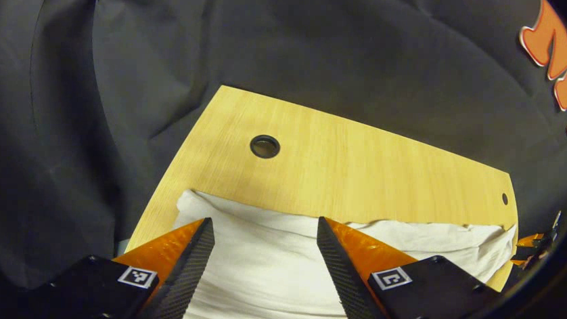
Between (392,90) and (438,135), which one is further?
(438,135)

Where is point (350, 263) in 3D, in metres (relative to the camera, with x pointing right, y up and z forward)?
(0.034, -0.060, 0.093)

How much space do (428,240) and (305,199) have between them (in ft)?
0.988

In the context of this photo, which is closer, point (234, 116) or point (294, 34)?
point (294, 34)

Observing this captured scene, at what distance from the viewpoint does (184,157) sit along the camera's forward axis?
14.73 inches

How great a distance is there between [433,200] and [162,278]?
0.550 meters

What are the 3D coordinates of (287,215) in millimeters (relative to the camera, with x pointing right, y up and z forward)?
(7, -106, 346)

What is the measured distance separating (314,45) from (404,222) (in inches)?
16.68

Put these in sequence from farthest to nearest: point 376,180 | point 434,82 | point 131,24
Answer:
point 376,180 → point 434,82 → point 131,24

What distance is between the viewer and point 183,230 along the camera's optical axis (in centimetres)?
12.1

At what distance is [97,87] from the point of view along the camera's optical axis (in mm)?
280

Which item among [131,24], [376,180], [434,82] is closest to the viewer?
[131,24]

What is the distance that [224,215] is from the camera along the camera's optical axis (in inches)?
12.77

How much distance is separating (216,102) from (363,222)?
42.8 cm

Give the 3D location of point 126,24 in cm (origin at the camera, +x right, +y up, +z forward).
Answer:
(-27.1, 25.7, 22.6)

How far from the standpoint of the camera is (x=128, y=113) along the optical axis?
0.357 metres

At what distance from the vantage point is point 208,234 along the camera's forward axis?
0.136m

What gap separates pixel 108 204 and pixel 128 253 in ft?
2.239

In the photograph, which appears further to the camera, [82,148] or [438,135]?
[438,135]

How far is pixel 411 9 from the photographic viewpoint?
0.687 ft

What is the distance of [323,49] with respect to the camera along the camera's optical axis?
338 mm

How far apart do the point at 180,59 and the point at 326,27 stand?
28.1 centimetres

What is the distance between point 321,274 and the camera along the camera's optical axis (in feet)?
0.968
